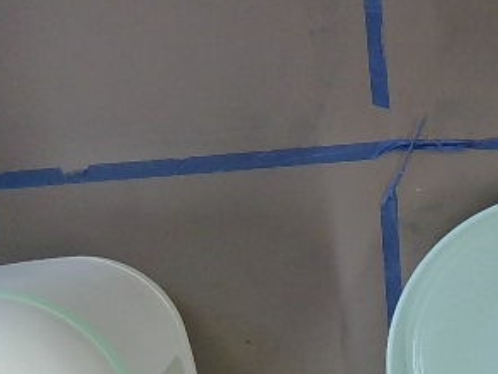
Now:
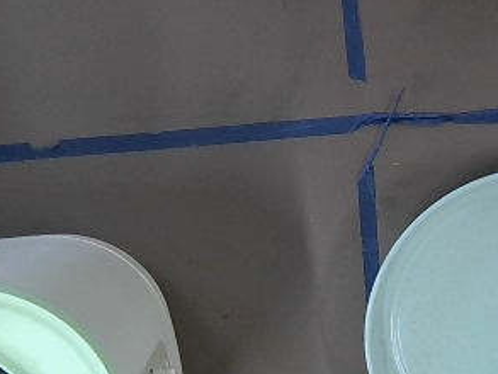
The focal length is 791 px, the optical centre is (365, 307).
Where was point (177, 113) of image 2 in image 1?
[204, 139]
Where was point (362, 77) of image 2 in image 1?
[386, 104]
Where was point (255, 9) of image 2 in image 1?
[282, 39]
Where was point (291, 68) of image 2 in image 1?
[316, 96]
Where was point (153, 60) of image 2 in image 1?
[182, 88]
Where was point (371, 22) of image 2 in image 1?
[394, 51]
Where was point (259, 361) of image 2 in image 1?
out of view
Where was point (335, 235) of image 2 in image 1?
[358, 260]
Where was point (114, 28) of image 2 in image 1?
[145, 57]
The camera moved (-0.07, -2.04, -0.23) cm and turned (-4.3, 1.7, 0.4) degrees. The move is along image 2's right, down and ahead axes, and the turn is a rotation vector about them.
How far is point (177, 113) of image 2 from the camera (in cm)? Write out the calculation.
Same point in image 1: (204, 139)
Lens distortion: small
With the camera's turn undone = (204, 139) rotated by (4.3, -1.7, -0.4) degrees = (175, 76)
Parallax in y = 76 − 113 = -37 px
Pixels from centre = 76 − 307 = -231 px
Depth = (focal length × move down − pixels from centre × move ahead) / parallax = (791 × (-2.04) − (-231) × (-0.23)) / (-37) = (-1613.64 − 53.13) / (-37) = -1666.77 / (-37) = 45.0 cm
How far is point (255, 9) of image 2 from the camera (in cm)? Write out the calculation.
Same point in image 1: (282, 39)
Lens distortion: small
With the camera's turn undone = (282, 39) rotated by (4.3, -1.7, -0.4) degrees = (253, -29)
Parallax in y = -29 − 9 = -38 px
Pixels from centre = -29 − 307 = -336 px
Depth = (focal length × move down − pixels from centre × move ahead) / parallax = (791 × (-2.04) − (-336) × (-0.23)) / (-38) = (-1613.64 − 77.28) / (-38) = -1690.92 / (-38) = 44.5 cm
